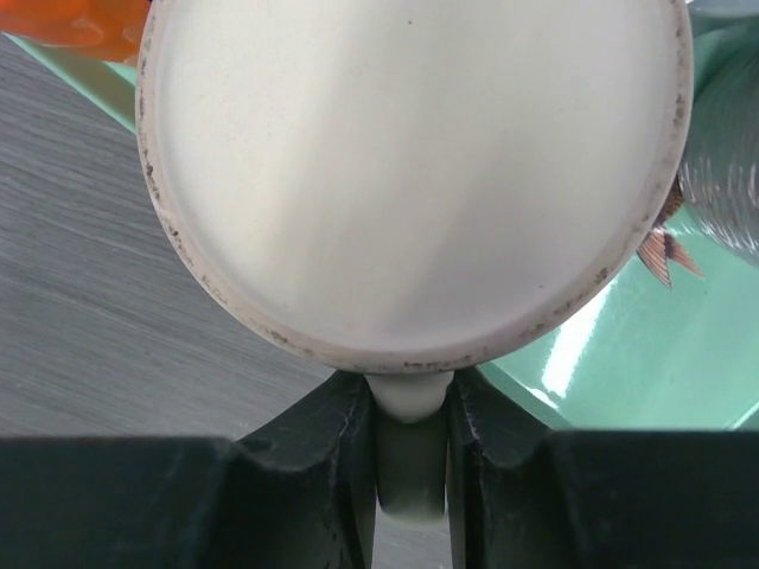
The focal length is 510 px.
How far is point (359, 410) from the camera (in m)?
0.10
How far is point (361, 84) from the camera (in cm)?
8.3
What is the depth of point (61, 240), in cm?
24.2
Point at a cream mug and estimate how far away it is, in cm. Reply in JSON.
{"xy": [412, 153], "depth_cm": 8.5}
